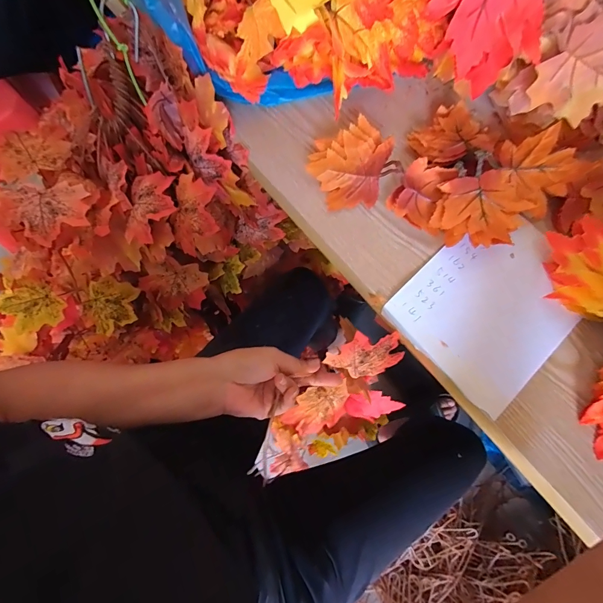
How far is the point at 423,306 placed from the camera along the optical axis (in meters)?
0.333

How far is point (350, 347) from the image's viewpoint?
13.70 inches

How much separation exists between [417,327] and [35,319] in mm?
533

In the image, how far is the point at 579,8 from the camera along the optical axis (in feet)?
1.057

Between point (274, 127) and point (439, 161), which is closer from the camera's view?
point (439, 161)

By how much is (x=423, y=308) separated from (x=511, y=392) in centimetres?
10.7

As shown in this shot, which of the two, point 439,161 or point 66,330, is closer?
point 439,161

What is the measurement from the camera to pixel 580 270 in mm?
322

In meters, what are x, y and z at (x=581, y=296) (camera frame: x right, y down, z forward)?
(0.256, -0.005, 0.313)

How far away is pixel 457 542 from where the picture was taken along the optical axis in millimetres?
816

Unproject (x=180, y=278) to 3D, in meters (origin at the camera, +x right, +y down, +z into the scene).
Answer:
(-0.180, -0.034, 0.509)

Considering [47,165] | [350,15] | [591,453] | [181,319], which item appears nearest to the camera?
[591,453]

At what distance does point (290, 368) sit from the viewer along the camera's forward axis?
1.161 feet

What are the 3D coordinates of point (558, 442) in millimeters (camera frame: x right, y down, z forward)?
(225, 123, 299)

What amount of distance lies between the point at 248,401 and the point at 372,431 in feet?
1.239

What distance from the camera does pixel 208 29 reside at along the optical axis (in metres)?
0.378

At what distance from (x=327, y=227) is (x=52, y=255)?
91.2 centimetres

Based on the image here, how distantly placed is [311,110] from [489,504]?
3.574 feet

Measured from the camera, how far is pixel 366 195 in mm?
365

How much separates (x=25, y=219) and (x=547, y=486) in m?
0.585

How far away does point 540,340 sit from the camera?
0.322 meters

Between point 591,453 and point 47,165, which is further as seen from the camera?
point 47,165

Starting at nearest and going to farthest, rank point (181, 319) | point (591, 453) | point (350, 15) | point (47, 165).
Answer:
point (591, 453)
point (350, 15)
point (47, 165)
point (181, 319)
